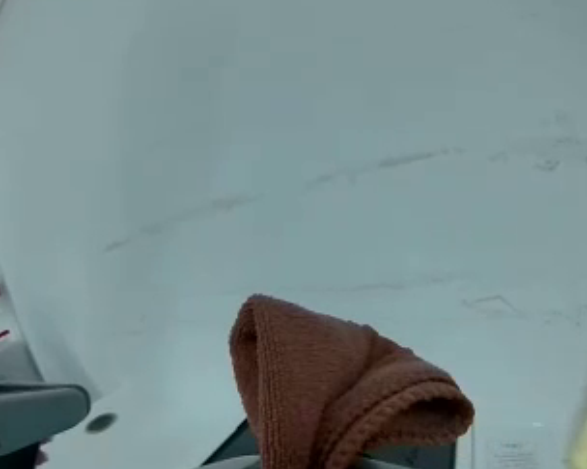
depth at the point at [528, 105] (inches) ... 8
nearer to lens (the point at [114, 112] / the point at [292, 82]) ... point at [292, 82]
estimated depth of the point at [373, 396] (inches) ... 3
the point at [499, 273] depth from viewpoint (inches) ... 9
depth at the point at [383, 80] (inches) ... 10
